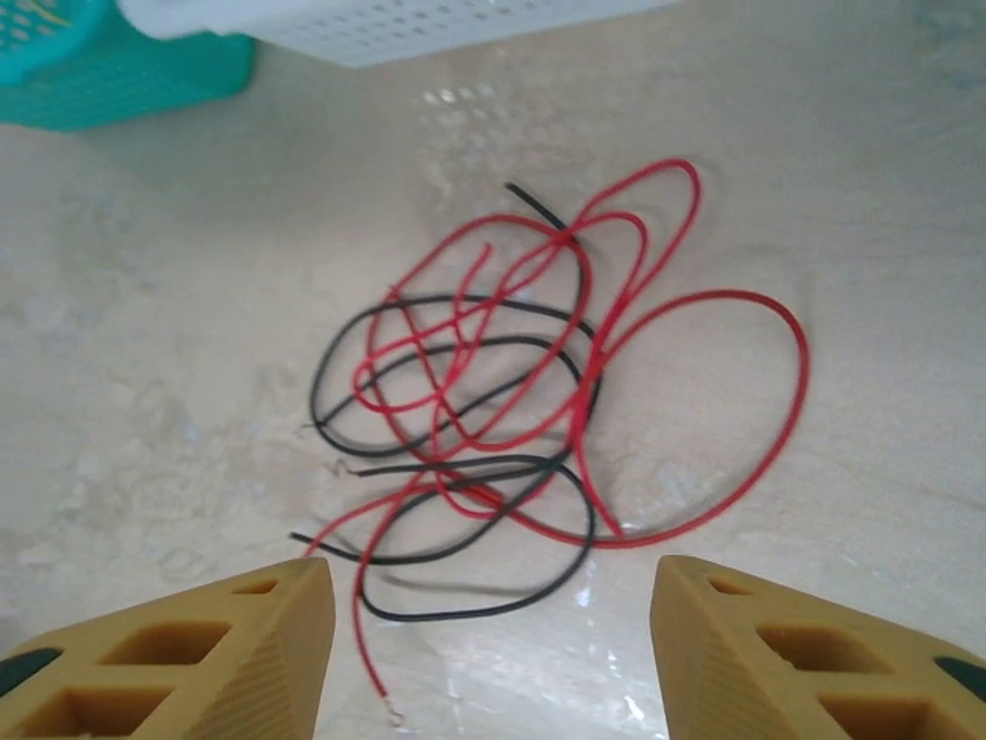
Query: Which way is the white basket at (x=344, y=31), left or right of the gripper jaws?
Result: left
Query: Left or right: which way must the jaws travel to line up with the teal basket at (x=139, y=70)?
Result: left
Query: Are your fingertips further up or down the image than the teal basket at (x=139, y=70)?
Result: down
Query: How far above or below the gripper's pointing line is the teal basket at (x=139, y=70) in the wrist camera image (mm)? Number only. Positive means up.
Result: 69
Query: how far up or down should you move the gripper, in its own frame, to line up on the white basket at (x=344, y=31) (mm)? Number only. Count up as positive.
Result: 84
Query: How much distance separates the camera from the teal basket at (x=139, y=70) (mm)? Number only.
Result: 309
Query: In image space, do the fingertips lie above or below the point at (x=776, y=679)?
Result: above
